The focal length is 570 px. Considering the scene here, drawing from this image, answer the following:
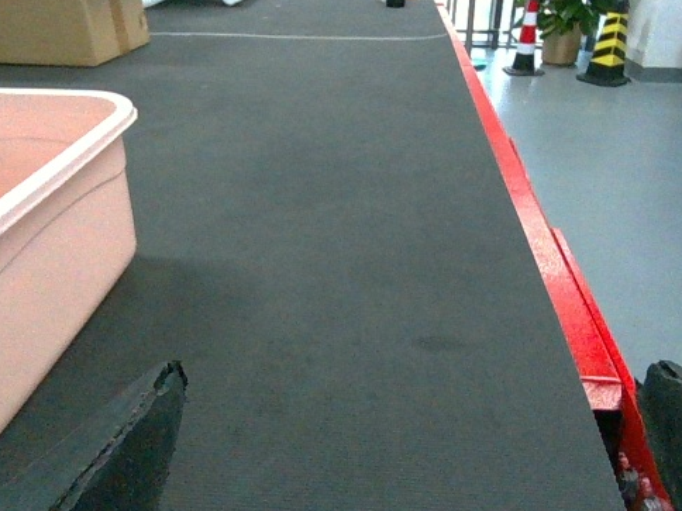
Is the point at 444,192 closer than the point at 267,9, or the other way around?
the point at 444,192

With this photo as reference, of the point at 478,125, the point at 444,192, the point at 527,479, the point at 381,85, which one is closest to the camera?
the point at 527,479

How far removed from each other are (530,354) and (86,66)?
1.10 metres

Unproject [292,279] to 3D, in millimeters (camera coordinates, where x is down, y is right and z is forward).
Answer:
(21, -42, 497)

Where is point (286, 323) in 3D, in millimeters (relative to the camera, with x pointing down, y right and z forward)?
(53, -42, 445)

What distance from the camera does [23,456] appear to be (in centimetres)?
33.9

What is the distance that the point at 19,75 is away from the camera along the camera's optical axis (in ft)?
3.65

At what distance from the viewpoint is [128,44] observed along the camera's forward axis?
4.192 feet

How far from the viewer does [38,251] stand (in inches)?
13.86

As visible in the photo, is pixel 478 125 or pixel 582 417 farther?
pixel 478 125

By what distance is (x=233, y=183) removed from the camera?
679mm

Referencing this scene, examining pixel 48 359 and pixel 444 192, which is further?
pixel 444 192

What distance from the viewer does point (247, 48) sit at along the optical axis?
1.31 metres

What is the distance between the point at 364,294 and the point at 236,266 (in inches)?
4.86

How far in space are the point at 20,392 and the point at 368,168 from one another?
47.5cm

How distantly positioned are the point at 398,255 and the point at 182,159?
36.2cm

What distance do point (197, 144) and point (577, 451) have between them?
2.082 feet

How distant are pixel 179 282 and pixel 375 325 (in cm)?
17.7

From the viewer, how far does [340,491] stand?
318 mm

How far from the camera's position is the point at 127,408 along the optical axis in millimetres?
86

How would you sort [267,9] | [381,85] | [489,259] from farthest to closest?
[267,9] → [381,85] → [489,259]

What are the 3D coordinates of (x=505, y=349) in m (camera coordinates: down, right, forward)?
(0.070, 0.121, 0.414)

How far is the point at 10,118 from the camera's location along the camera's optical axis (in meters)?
0.48
